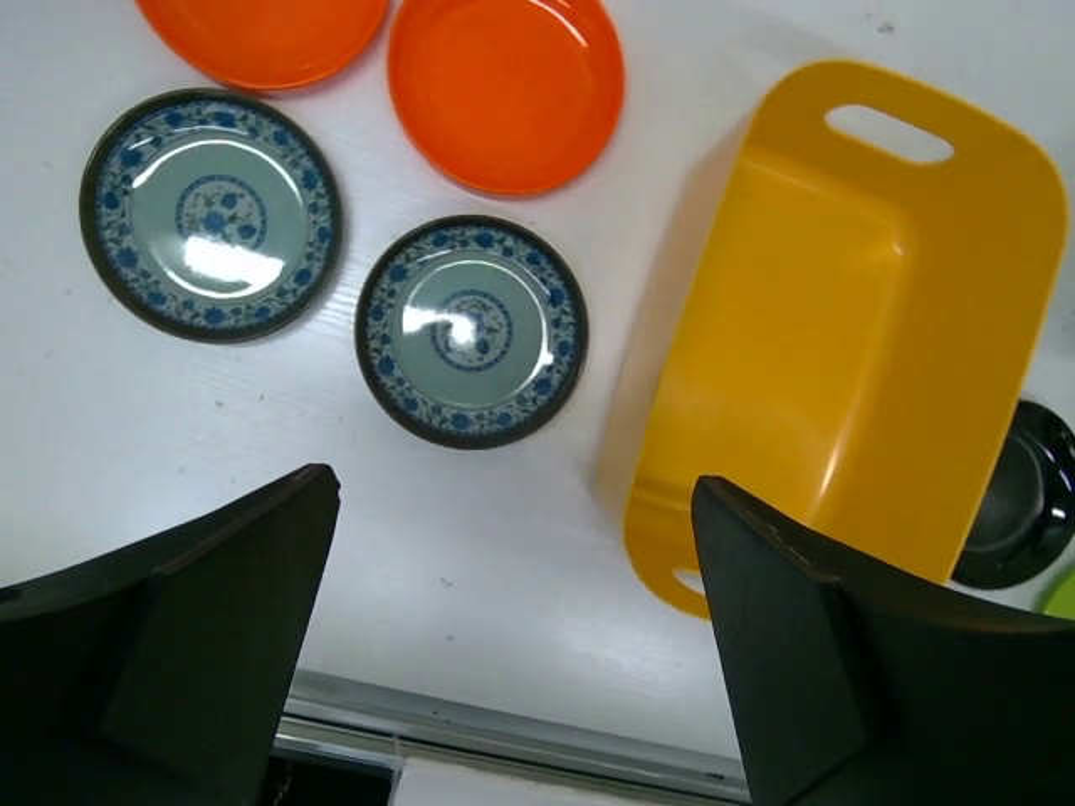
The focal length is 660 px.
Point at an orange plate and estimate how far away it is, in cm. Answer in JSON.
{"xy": [506, 84], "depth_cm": 42.4}
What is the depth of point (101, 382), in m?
0.41
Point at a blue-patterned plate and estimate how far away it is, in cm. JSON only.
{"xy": [210, 200], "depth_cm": 40.4}
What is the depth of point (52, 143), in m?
0.39
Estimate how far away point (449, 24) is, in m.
0.41
